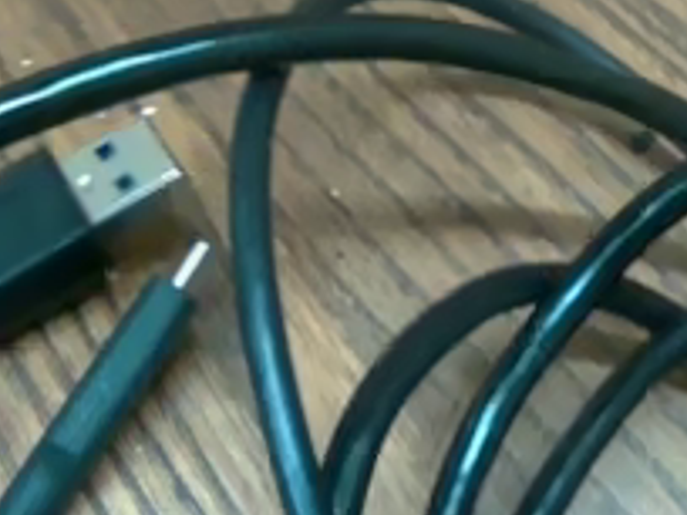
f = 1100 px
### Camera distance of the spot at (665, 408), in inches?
roughly 5.3in

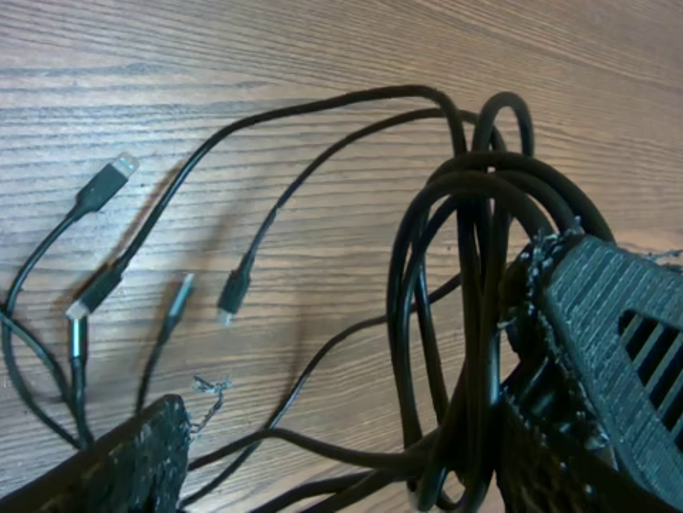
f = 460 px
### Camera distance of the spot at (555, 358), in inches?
roughly 3.2in

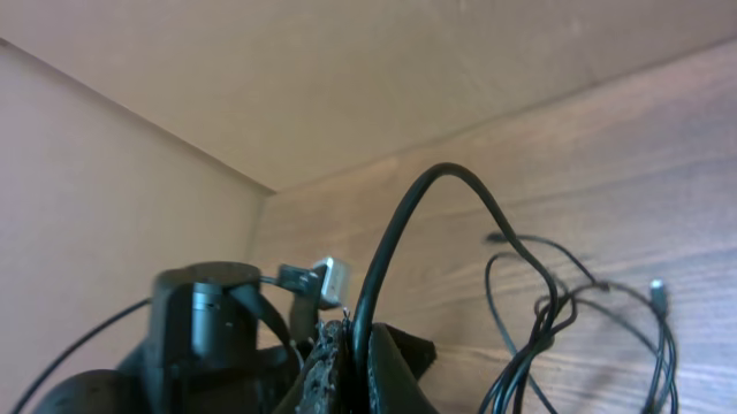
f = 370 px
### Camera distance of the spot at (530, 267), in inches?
roughly 19.8in

